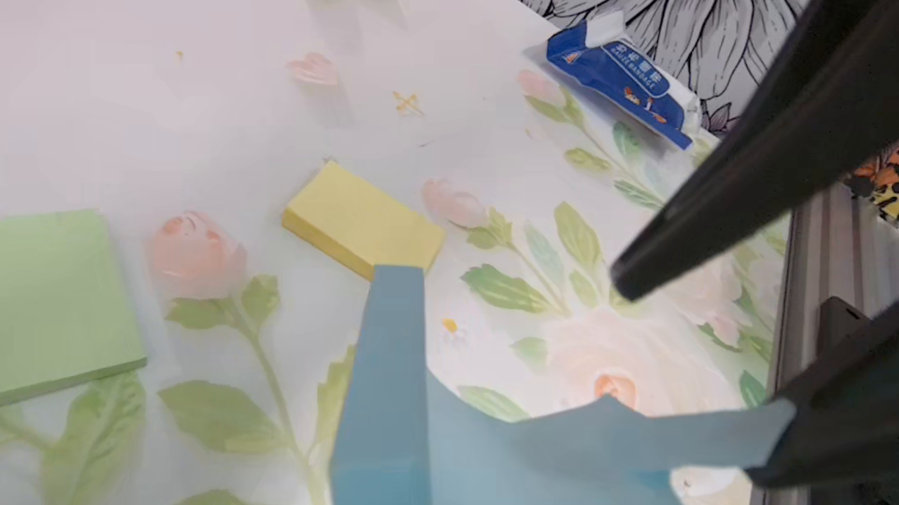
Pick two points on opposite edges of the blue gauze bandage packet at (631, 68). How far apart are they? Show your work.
Real span ≈ 12.2 cm
Edges: (568, 28), (693, 108)
Span in the image = √((693 − 568)² + (108 − 28)²) = 148 px
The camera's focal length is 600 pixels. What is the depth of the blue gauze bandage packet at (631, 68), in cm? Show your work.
Depth = focal length × real span / span in the image = 600 × 12.2 / 148 = 49.5 cm
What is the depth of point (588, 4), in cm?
64.2
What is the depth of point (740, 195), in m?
0.092
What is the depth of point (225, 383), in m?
0.249
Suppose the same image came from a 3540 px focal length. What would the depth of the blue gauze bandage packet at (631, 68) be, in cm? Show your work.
Depth = focal length × real span / span in the image = 3540 × 12.2 / 148 = 291.8 cm
